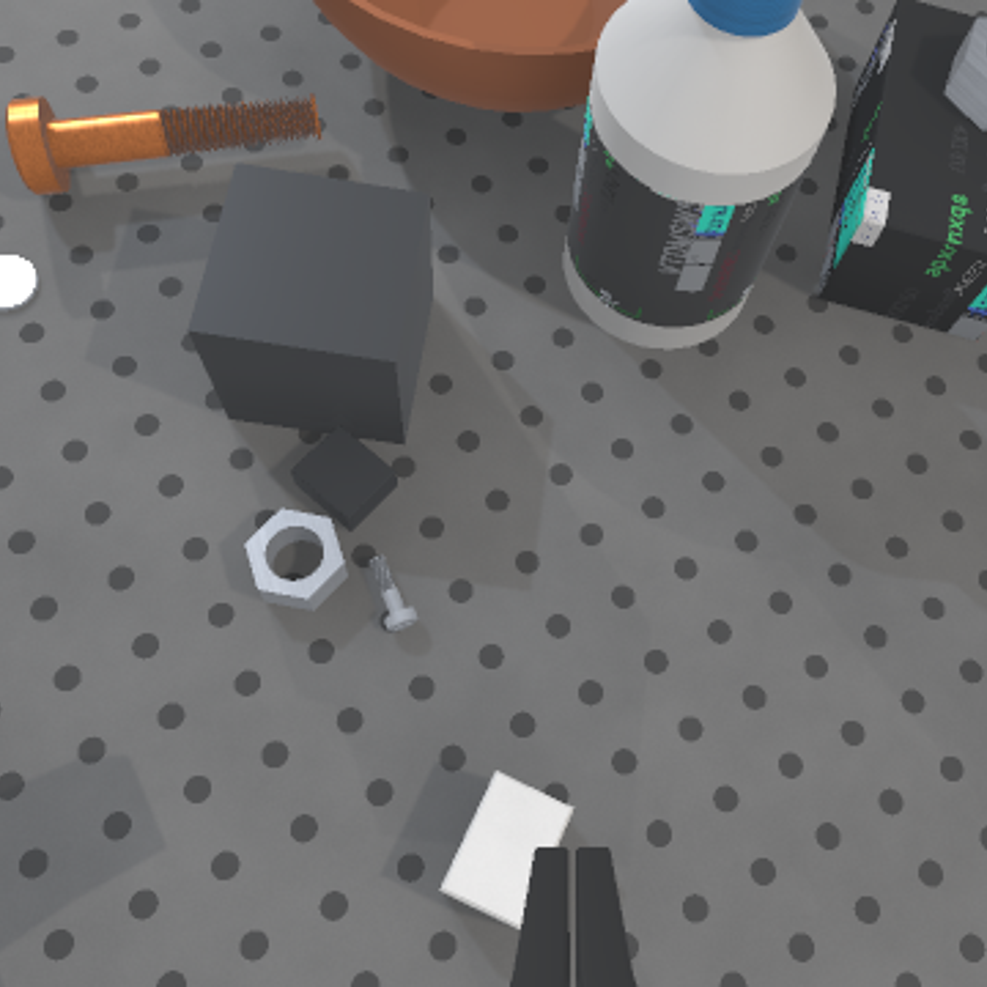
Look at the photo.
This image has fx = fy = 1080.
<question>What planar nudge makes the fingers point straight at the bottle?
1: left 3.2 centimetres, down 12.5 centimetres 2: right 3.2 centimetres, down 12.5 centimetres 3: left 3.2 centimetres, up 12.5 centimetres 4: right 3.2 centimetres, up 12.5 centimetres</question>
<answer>4: right 3.2 centimetres, up 12.5 centimetres</answer>
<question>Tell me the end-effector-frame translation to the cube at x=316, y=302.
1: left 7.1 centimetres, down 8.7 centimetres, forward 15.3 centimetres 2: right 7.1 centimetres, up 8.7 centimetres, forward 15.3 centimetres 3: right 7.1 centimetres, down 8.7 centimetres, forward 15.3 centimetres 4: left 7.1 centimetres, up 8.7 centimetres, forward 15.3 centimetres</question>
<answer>4: left 7.1 centimetres, up 8.7 centimetres, forward 15.3 centimetres</answer>
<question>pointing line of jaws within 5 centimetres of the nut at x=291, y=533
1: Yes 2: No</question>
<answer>2: No</answer>
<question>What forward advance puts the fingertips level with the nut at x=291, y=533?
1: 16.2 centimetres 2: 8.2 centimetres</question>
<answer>1: 16.2 centimetres</answer>
